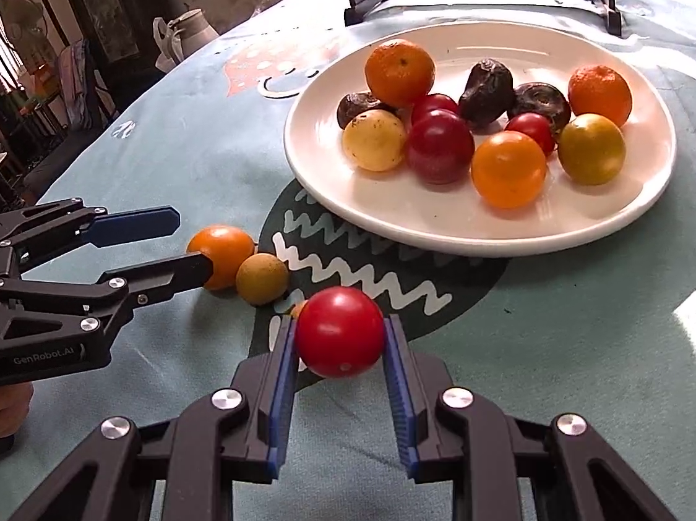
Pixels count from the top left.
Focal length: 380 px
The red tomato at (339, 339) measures 1.0 in across.
